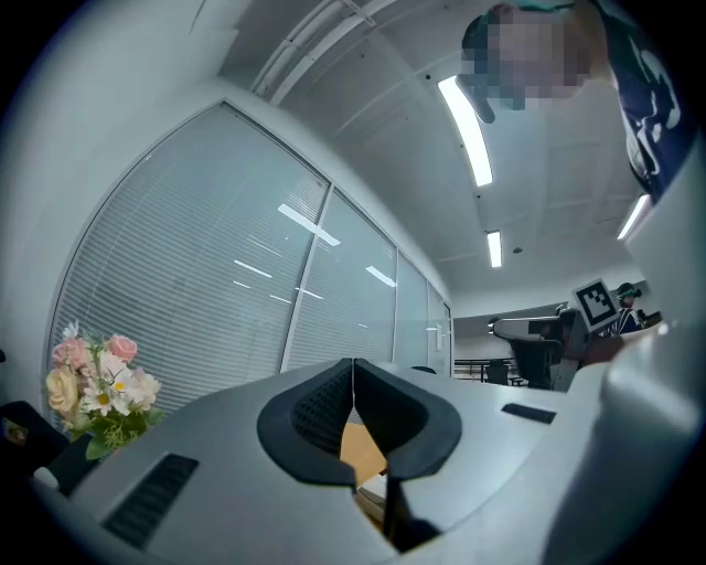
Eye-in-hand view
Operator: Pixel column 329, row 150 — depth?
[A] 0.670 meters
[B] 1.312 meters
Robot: [B] 1.312 meters
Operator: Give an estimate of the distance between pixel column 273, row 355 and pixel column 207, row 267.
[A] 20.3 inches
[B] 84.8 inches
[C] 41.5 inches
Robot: [A] 20.3 inches
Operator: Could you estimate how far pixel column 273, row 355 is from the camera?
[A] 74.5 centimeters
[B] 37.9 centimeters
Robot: [A] 74.5 centimeters
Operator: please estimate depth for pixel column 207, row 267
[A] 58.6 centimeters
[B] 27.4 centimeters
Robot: [A] 58.6 centimeters
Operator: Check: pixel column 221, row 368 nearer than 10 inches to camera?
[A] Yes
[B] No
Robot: [B] No
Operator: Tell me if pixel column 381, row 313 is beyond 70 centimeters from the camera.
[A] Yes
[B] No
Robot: [A] Yes
